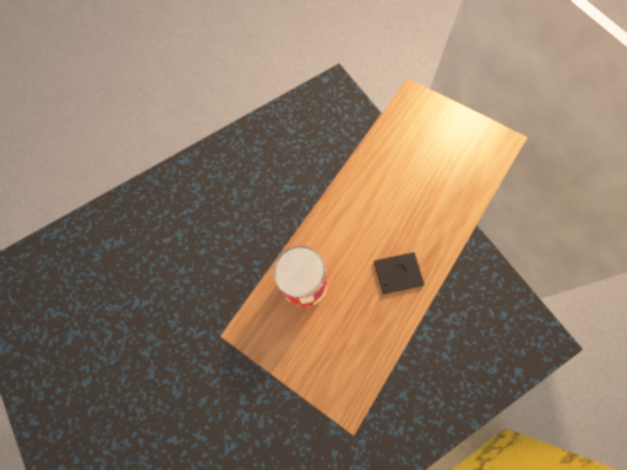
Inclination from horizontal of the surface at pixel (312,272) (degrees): 0
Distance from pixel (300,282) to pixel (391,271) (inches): 7.0
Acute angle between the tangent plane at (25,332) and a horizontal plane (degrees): 0
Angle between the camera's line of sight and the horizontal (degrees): 71
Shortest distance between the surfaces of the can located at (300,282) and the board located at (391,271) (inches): 3.4
